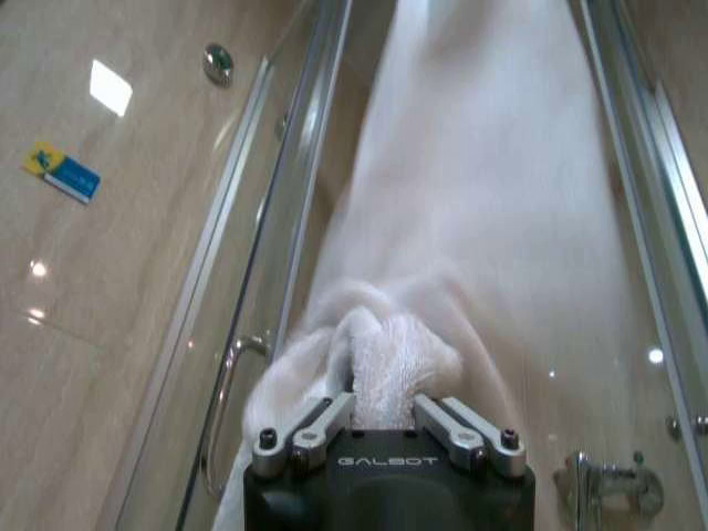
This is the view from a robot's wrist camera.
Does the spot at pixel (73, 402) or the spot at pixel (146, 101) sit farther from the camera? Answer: spot at pixel (146, 101)
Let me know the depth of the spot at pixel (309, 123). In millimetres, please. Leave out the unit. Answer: 621
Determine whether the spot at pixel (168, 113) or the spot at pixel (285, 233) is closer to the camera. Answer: spot at pixel (285, 233)
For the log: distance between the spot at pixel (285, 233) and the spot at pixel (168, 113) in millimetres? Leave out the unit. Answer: 616
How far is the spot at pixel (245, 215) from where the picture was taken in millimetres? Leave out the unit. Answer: 920
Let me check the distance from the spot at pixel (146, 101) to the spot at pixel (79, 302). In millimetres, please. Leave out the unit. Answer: 417
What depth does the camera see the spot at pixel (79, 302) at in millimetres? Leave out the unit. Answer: 709
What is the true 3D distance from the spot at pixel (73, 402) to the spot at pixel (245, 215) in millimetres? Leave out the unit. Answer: 456
